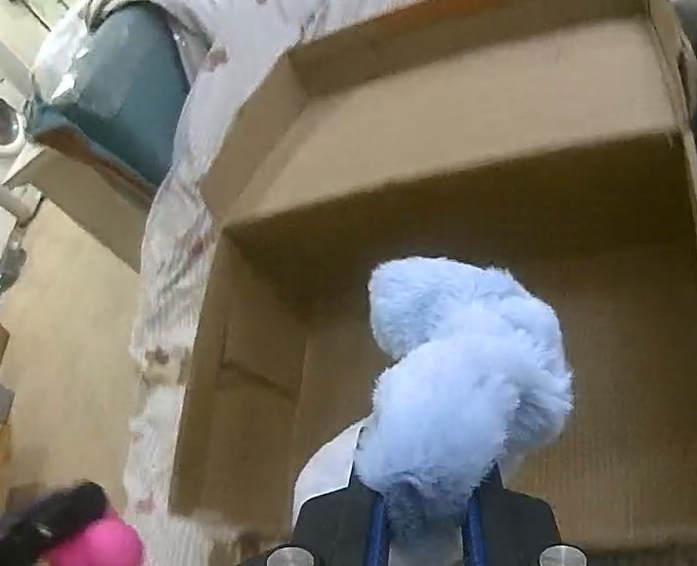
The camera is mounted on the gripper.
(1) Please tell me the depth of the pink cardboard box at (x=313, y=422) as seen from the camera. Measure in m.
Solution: I don't see a pink cardboard box.
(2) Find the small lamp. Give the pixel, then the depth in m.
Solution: I don't see the small lamp anywhere in the frame.
